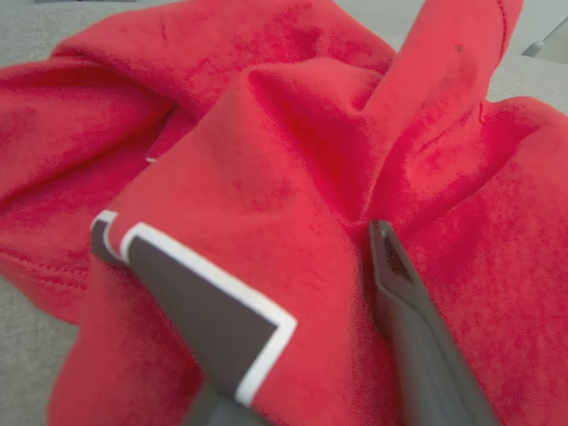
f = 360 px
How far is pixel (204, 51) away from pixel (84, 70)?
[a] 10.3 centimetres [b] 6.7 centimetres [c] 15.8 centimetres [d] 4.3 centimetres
d
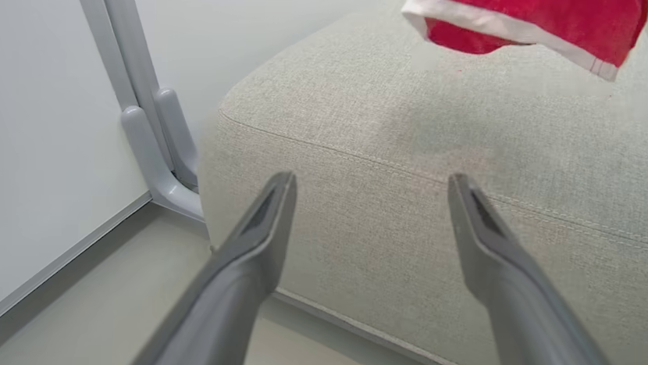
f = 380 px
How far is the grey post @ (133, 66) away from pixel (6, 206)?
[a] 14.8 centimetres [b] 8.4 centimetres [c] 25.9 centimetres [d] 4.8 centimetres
c
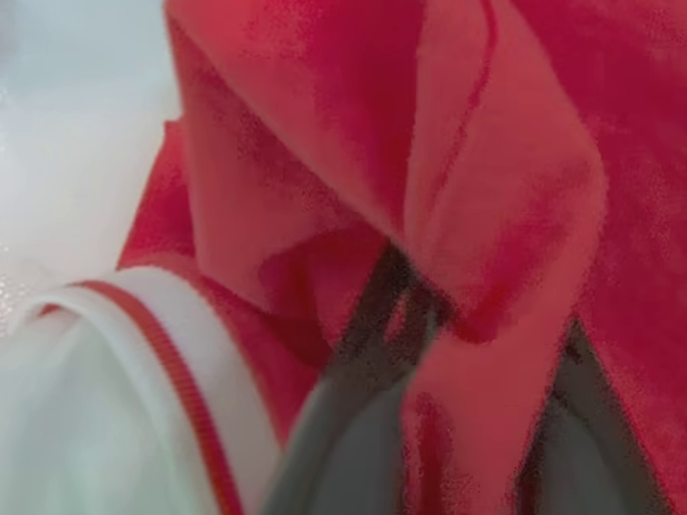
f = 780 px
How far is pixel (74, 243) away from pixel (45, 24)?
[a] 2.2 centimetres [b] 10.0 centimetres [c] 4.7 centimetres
c
